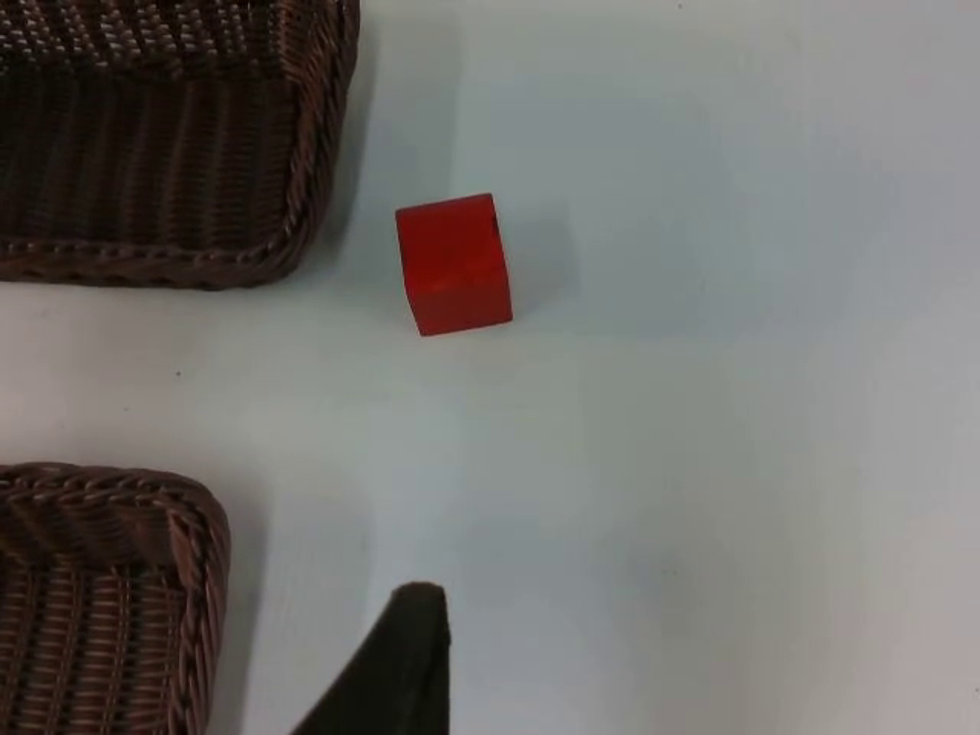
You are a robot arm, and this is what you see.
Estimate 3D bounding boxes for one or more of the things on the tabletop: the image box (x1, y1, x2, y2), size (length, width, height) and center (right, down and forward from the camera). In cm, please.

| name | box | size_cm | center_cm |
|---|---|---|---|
| red cube | [397, 194, 513, 335] | [4.9, 4.9, 4.9] | [-1.6, -4.8, 47.3] |

